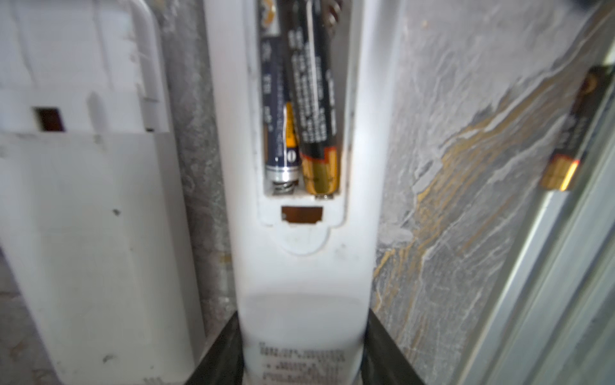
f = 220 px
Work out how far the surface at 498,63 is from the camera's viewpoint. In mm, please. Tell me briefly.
76 millimetres.
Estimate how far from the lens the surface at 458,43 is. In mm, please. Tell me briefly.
It's 73 millimetres away.
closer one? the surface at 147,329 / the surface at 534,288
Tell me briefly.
The surface at 147,329 is nearer.
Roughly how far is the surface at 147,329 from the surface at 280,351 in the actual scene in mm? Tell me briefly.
Estimated: 47 millimetres.
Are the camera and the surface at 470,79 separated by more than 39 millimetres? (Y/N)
Y
